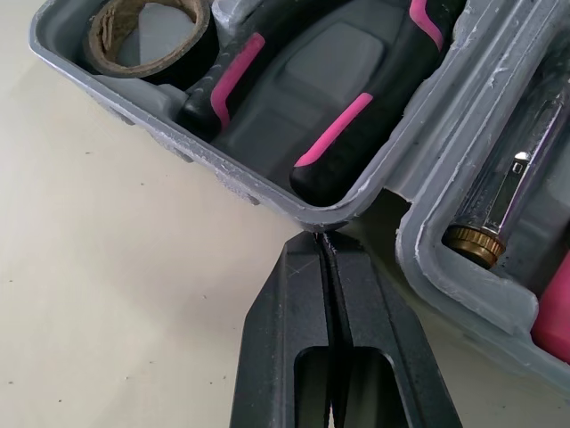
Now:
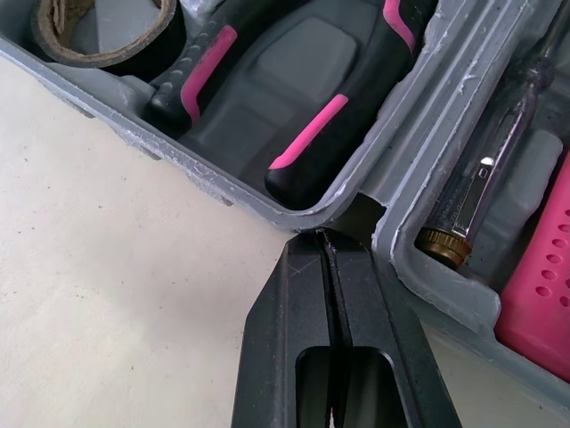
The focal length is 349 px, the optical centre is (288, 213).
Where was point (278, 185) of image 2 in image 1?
moved
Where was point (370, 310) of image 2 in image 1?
on the gripper
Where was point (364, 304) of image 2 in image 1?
on the gripper
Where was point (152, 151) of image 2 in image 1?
moved
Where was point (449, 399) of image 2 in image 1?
on the gripper
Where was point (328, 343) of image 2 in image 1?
on the gripper
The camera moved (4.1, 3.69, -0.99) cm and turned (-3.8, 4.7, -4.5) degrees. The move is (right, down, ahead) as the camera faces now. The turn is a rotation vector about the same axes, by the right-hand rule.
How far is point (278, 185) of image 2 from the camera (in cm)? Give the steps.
Match in image 1: it moved, so can't triangulate
Depth ≈ 8.5 cm
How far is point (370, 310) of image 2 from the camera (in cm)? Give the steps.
Match in image 1: it moves with the camera, so can't triangulate
Depth ≈ 6.3 cm
